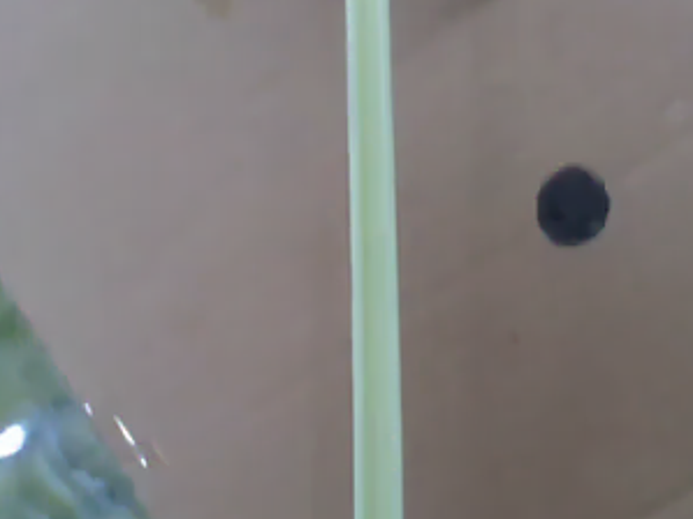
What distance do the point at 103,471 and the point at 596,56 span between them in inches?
9.78

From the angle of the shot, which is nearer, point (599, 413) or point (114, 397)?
point (599, 413)

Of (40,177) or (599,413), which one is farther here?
(40,177)

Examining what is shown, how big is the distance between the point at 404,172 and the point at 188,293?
3.77 inches

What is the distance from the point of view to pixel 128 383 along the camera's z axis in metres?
0.41

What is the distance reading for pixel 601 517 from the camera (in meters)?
0.39

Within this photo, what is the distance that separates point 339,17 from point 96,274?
0.14 meters

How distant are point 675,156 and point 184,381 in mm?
205

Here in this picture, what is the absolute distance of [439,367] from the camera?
0.39 meters

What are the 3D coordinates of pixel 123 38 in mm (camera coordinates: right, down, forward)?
(-85, -85, 412)

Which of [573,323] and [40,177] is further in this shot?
[40,177]

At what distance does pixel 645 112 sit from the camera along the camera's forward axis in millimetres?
382

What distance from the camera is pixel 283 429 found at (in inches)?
15.91

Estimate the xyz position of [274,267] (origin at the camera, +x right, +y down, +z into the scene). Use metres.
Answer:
(-0.028, 0.003, 0.404)

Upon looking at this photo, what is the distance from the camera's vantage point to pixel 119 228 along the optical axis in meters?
0.41

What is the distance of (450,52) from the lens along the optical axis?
393 millimetres

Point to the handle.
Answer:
(371, 242)

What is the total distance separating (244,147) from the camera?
1.331 feet
